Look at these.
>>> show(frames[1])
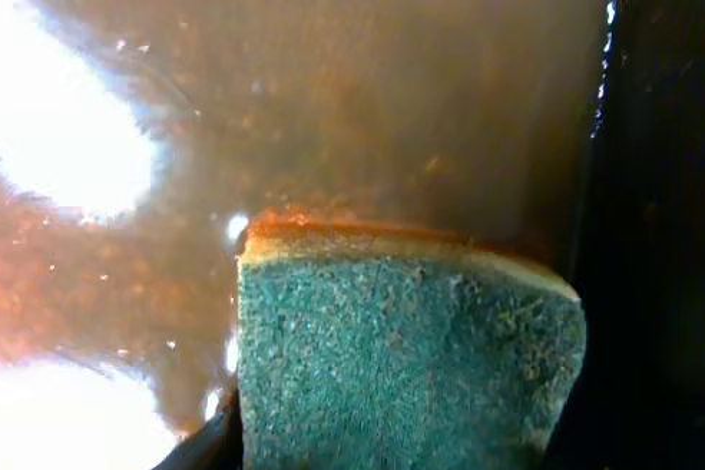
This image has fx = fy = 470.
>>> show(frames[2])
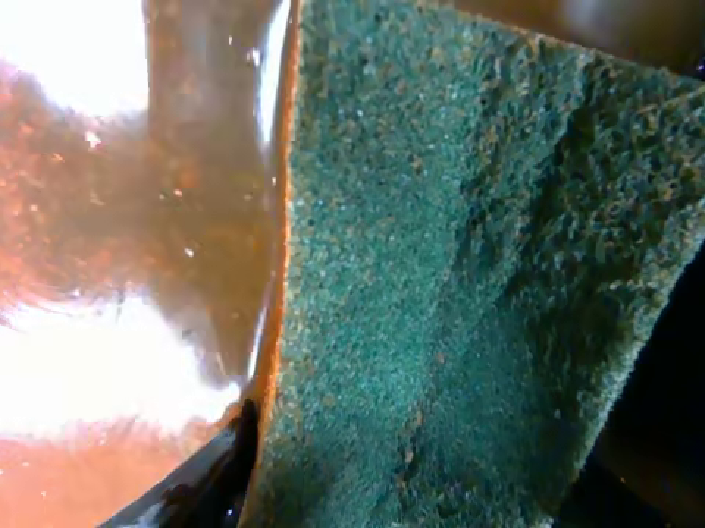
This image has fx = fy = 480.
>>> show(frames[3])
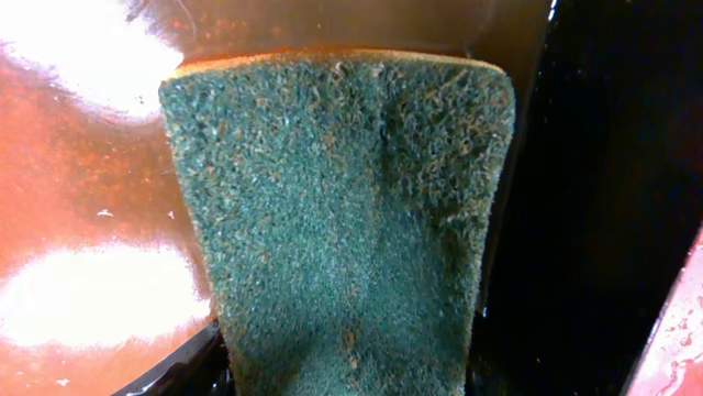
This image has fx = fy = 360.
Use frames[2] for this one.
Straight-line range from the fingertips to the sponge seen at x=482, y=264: 1.8 in.
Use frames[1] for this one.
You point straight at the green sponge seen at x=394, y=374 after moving 0.1 in to the right and 0.9 in up.
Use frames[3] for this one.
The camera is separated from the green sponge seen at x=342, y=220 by 2.8 in.
